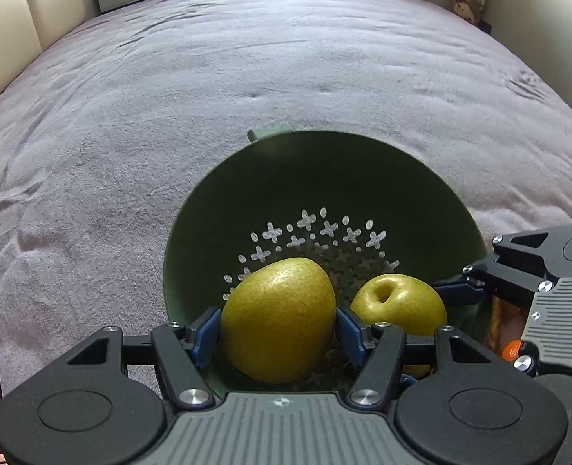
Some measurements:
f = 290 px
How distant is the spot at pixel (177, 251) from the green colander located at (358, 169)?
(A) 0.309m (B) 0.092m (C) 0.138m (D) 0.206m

C

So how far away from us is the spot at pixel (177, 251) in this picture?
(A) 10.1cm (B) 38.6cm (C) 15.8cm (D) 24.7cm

C

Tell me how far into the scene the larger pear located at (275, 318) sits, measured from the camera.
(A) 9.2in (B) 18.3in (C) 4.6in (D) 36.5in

C

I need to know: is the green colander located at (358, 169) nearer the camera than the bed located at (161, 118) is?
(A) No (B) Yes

B

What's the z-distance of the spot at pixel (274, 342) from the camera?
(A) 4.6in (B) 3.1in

A

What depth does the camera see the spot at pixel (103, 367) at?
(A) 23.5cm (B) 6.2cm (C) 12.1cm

B

